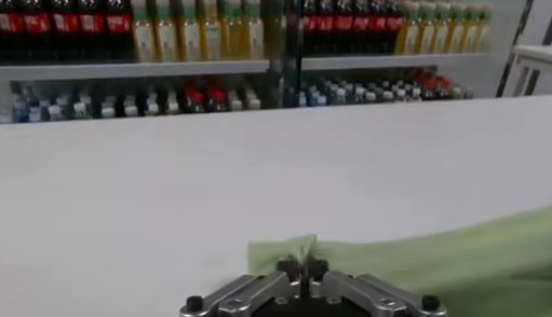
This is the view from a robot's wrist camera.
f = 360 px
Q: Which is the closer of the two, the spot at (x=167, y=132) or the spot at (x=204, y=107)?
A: The spot at (x=167, y=132)
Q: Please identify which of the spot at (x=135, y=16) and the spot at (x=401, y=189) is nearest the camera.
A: The spot at (x=401, y=189)
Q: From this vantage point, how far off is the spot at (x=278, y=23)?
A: 1.160 meters
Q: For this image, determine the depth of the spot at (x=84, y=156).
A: 0.420 meters
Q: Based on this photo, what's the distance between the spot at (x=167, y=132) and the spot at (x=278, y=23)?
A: 0.796 meters
